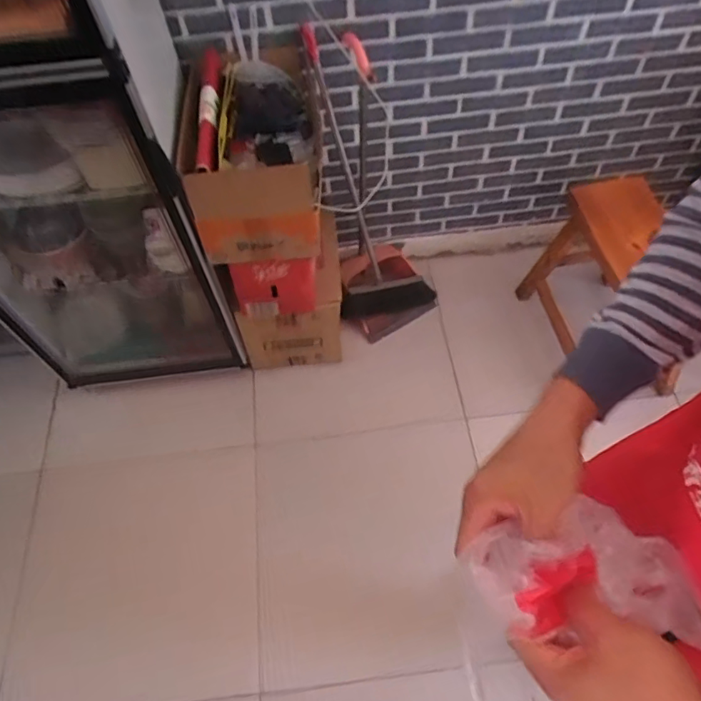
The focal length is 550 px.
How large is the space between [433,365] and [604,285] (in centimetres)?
63.0

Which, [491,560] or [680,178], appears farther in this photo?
[680,178]

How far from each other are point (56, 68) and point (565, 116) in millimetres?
1311

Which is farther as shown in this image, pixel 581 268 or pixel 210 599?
pixel 581 268

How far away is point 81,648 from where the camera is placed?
133.5cm

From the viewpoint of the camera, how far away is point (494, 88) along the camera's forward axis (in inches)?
57.22

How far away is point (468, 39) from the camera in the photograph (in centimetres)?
137.2

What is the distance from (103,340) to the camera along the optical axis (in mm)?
1515

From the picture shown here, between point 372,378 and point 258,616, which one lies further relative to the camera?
point 372,378

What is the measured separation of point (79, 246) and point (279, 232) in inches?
21.69

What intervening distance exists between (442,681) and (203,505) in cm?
74.0

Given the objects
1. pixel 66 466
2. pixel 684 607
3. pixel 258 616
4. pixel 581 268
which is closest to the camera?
pixel 684 607

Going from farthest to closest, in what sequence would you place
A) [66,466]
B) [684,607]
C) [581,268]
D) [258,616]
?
[581,268], [66,466], [258,616], [684,607]

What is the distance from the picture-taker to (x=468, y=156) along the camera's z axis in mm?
1632

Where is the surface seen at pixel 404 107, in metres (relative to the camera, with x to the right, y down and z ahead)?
(0.146, -0.658, 1.487)

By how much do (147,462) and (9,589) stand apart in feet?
1.501

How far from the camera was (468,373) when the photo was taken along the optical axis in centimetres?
168.7

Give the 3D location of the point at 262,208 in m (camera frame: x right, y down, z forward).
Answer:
(-0.184, -0.296, 1.148)

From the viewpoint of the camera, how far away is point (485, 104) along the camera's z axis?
58.98 inches

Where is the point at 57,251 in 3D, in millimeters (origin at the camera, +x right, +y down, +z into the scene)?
(-724, -244, 1358)

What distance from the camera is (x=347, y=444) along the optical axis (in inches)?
61.76

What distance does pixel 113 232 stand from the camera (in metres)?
1.335

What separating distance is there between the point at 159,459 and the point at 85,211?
69.2cm
